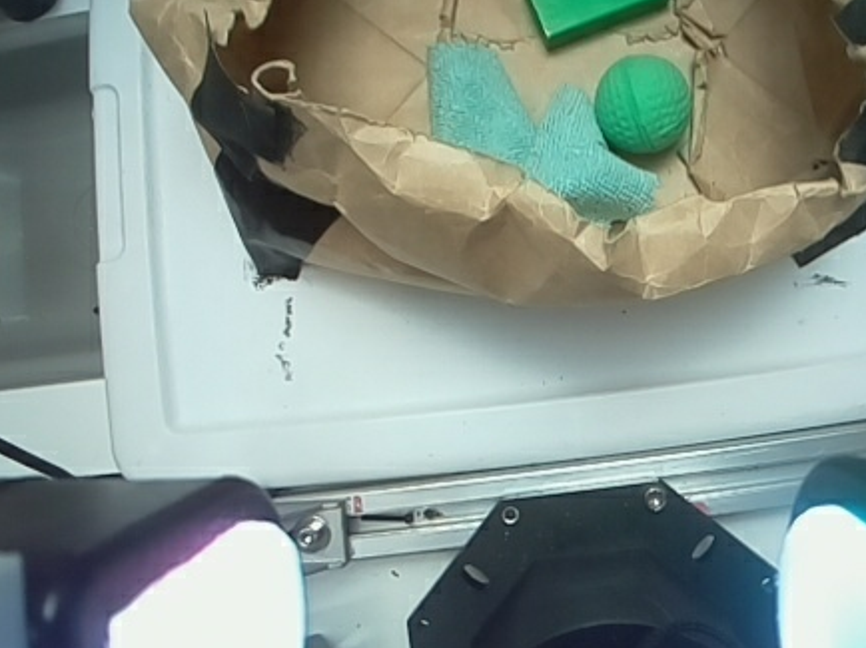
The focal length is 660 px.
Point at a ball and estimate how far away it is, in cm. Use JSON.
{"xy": [643, 104], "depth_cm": 26.6}
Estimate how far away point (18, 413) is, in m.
0.299
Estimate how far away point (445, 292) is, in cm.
28.6
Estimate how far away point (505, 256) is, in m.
0.187
